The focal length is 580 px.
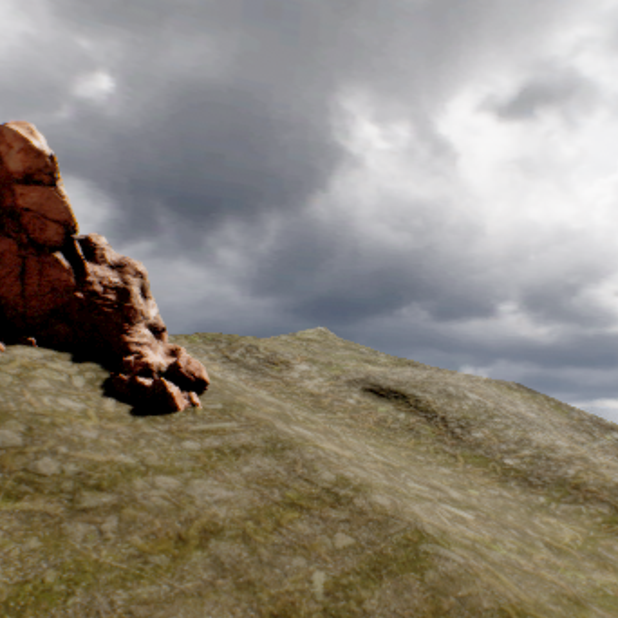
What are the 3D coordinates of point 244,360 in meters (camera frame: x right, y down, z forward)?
(-4.75, 4.35, 48.33)

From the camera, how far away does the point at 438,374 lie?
49631mm

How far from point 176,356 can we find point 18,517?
10.9m

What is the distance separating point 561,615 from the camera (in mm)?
14514

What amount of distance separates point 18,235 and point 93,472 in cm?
1057

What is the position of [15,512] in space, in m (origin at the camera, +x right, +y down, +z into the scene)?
(-6.41, 4.62, 14.19)

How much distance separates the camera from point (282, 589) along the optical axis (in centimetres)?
1341

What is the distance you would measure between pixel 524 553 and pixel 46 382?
16958mm

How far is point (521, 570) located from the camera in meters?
16.7

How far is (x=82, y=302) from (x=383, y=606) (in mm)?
16819

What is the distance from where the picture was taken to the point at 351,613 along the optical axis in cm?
1294

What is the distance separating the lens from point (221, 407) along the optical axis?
2210cm

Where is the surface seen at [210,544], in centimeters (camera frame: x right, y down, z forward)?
(-223, 574, 1448)

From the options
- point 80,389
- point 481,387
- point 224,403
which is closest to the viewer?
point 80,389

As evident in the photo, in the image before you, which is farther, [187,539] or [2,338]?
[2,338]

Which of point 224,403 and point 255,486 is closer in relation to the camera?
point 255,486

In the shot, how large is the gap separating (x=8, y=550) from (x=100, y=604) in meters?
2.41

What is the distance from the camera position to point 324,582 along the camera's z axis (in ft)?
45.2

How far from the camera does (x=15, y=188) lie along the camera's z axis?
22.7 m

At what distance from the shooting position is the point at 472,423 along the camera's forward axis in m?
38.5

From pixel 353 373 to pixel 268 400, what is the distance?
975 inches

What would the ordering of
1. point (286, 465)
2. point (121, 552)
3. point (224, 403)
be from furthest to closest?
point (224, 403), point (286, 465), point (121, 552)

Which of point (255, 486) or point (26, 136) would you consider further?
point (26, 136)
